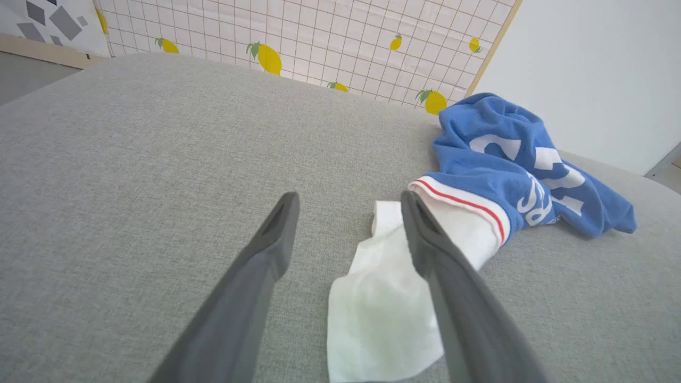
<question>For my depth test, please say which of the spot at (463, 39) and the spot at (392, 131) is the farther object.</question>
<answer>the spot at (463, 39)</answer>
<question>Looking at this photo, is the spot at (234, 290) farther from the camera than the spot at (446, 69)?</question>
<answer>no</answer>
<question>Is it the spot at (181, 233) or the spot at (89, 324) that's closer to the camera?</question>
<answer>the spot at (89, 324)</answer>
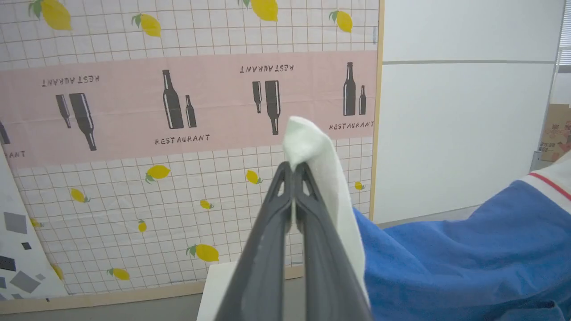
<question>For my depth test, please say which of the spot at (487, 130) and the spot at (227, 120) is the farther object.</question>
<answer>the spot at (487, 130)</answer>
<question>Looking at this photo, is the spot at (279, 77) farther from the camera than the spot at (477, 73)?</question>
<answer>no</answer>
